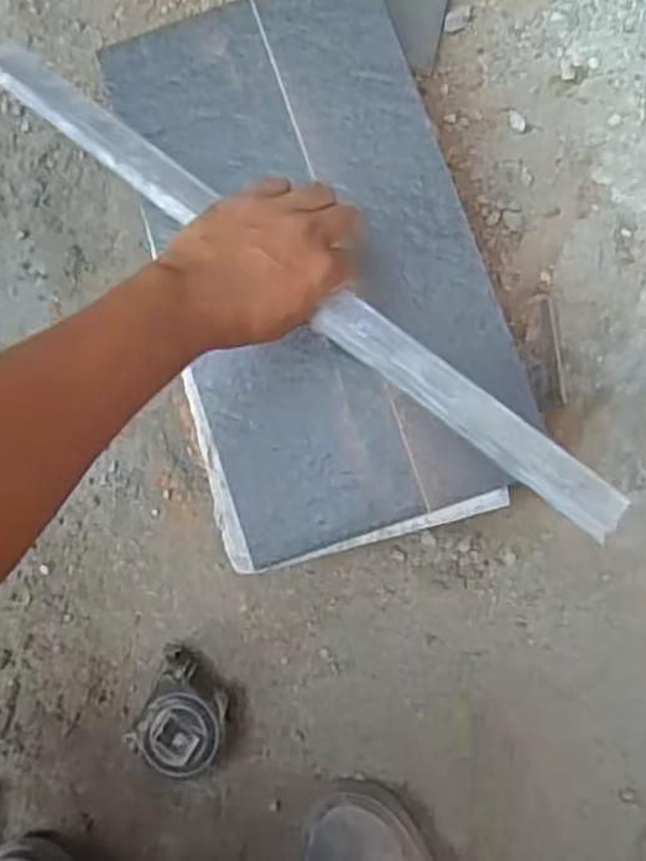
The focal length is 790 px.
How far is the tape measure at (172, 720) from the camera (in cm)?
60.0
